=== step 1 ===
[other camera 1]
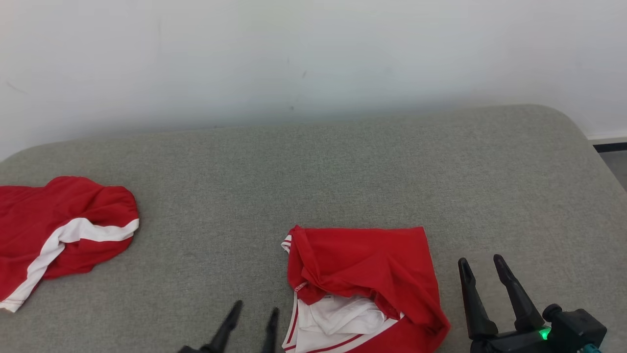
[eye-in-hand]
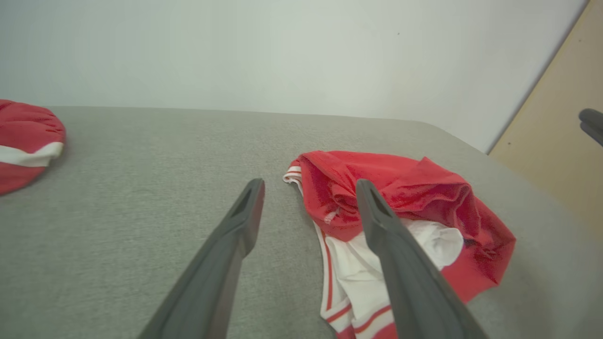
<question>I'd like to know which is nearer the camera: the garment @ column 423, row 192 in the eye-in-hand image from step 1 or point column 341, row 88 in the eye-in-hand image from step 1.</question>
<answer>The garment @ column 423, row 192 in the eye-in-hand image from step 1.</answer>
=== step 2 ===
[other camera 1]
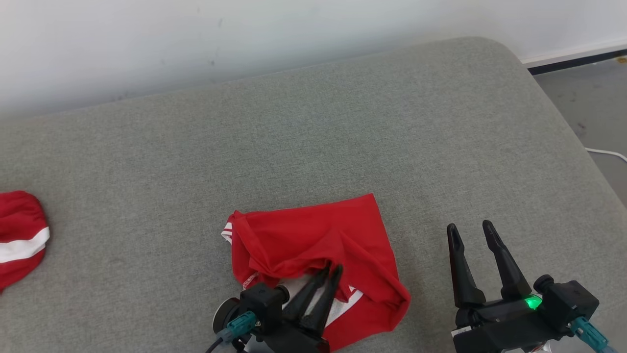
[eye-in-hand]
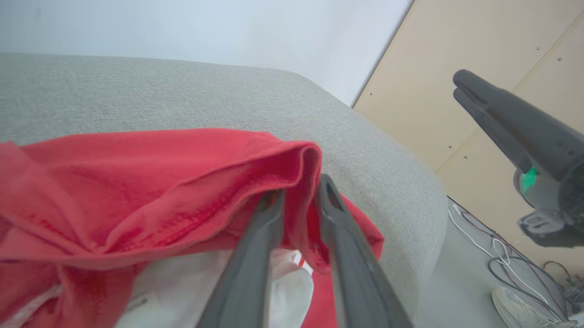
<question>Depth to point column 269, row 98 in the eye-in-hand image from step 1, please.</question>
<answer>62.9 cm.</answer>
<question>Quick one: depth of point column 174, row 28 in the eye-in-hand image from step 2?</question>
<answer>47.5 cm.</answer>
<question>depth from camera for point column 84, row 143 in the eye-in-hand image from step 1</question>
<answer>25.6 cm.</answer>
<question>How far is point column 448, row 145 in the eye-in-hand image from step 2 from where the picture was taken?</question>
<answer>105.8 cm.</answer>
